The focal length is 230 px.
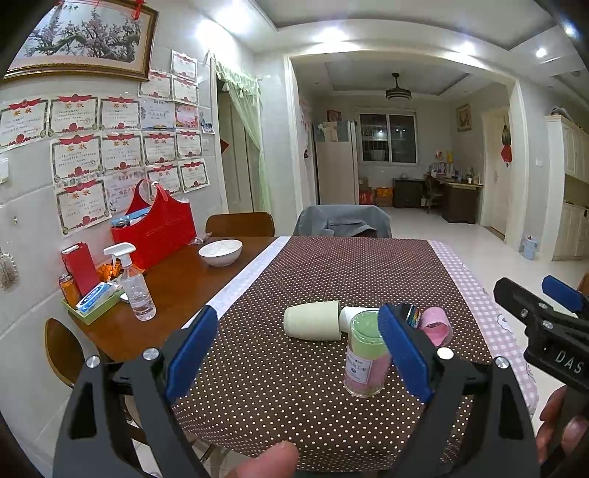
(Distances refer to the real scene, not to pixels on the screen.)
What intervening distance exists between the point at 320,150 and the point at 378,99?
7.072 ft

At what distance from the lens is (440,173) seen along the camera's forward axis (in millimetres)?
4032

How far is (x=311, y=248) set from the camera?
869 mm

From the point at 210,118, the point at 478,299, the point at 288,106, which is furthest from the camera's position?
the point at 288,106

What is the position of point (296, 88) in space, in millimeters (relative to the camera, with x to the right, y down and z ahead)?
(7, -1871, 2219)

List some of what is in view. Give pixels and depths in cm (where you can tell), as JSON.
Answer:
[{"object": "spray bottle", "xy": [134, 283], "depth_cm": 46.6}, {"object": "pink cup", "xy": [436, 325], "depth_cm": 33.3}, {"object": "white bowl", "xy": [220, 252]}, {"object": "brown dotted tablecloth", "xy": [331, 276], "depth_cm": 65.9}, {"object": "red bag", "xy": [154, 228], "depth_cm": 82.8}, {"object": "cream cup", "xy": [312, 321], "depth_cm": 39.2}]

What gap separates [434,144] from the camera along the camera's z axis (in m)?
4.030

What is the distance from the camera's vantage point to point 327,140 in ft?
11.880

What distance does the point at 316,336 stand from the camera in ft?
1.285

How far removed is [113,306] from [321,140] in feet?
12.794

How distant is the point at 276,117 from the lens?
2266mm

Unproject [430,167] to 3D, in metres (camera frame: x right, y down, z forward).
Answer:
(3.024, -1.774, 4.245)

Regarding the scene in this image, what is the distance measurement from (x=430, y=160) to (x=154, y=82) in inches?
204.71

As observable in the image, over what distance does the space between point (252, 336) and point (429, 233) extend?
3236mm

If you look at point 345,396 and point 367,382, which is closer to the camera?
point 367,382

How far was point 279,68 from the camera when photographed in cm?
203.7

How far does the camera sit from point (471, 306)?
1.397ft

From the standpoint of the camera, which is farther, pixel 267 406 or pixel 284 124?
pixel 284 124
